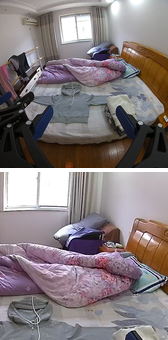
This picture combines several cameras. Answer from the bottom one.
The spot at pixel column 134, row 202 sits two hundred thirty-nine centimetres from the camera.
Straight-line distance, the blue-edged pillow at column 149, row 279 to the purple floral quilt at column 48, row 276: ninety-five centimetres.
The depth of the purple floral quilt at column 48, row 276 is one hundred twenty-three centimetres.
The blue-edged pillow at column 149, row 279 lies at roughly one hundred fifty-one centimetres from the camera.
